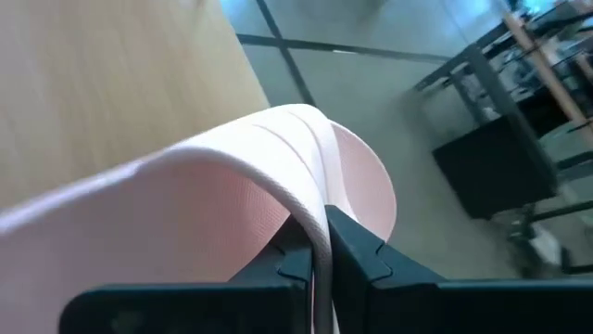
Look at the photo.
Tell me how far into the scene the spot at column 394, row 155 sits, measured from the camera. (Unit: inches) 84.5
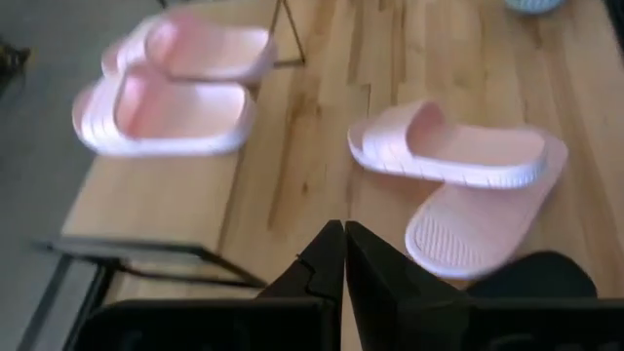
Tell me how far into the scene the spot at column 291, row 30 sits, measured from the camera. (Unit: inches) 24.9
